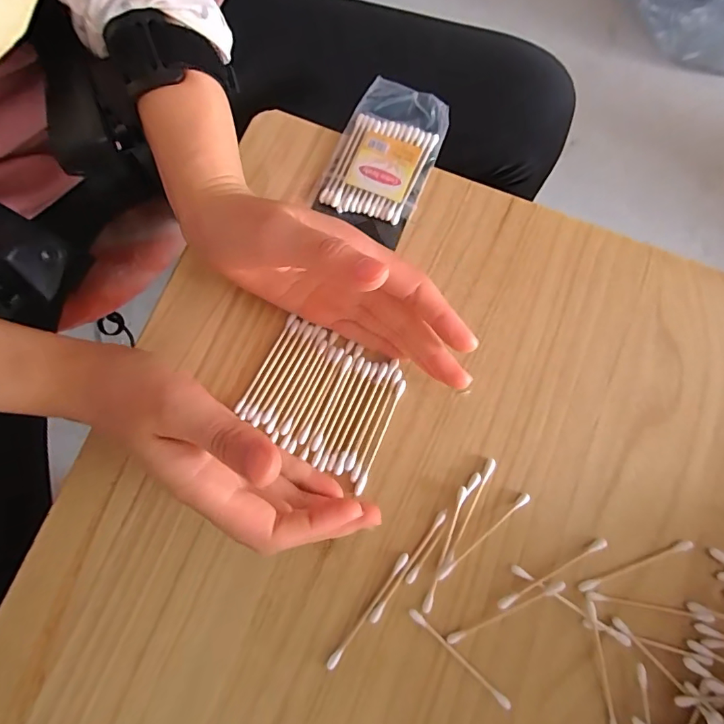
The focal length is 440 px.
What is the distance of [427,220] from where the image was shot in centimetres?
29.7

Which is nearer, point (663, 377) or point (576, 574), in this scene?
point (576, 574)

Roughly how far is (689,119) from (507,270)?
0.97 m

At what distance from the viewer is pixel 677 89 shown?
3.010ft

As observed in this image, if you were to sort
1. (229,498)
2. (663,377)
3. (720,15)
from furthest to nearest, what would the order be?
1. (720,15)
2. (663,377)
3. (229,498)

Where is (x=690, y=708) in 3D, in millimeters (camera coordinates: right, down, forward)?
(174, 183, 222)

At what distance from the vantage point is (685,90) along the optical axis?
914 millimetres

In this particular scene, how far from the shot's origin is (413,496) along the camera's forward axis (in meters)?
0.26

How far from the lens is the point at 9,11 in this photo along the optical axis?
0.21 metres

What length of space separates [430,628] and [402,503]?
0.07 metres

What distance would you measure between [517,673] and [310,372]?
20.3 centimetres

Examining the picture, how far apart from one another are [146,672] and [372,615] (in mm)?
125

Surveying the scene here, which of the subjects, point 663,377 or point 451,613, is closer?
point 451,613

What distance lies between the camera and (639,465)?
10.13 inches

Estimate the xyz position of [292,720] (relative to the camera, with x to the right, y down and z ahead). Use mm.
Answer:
(-37, 191, 232)

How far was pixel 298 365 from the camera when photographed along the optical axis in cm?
27.4

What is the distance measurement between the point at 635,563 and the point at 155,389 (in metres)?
0.27

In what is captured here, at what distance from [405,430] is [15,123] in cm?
29.0

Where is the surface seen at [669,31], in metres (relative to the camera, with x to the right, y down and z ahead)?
(0.619, -0.664, 0.884)

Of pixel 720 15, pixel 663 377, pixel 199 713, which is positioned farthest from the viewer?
pixel 720 15

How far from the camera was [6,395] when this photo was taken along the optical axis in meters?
0.20

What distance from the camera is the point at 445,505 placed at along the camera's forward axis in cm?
25.2
